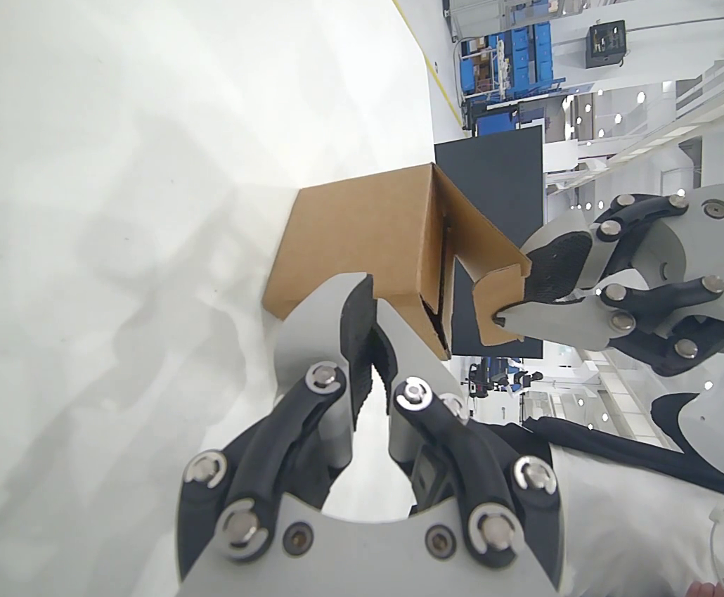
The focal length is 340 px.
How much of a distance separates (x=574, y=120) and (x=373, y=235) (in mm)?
7700

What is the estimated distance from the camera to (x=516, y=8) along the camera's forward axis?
14.933 feet

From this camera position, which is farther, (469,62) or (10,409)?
(469,62)

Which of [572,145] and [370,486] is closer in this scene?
[370,486]

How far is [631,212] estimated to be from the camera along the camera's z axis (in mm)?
149

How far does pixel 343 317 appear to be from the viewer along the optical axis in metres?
0.103

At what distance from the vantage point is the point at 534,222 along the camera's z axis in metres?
1.012

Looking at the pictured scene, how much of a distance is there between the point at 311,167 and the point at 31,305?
17.3 centimetres

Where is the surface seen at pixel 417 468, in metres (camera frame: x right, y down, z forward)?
(0.014, 0.044, 0.085)

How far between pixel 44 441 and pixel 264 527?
0.079 m

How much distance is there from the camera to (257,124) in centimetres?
18.0

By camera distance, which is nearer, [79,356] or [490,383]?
[79,356]

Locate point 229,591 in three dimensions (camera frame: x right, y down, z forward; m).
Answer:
(-0.021, 0.046, 0.050)

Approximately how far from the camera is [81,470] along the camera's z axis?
0.318 ft

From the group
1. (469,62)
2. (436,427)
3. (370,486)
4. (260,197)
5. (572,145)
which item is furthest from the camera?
(572,145)

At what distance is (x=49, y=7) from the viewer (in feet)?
0.304

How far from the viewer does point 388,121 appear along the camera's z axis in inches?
14.31

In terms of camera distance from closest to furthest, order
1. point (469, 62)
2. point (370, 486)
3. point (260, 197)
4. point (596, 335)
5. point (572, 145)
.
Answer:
point (596, 335) → point (260, 197) → point (370, 486) → point (469, 62) → point (572, 145)

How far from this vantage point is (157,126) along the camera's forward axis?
0.127 metres

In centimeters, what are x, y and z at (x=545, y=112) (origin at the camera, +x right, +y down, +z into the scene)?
(328.9, -333.8, 584.3)

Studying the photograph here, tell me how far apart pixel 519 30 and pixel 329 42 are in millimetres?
6682

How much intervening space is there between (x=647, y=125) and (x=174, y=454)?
827.8cm

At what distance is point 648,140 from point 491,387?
208.15 inches
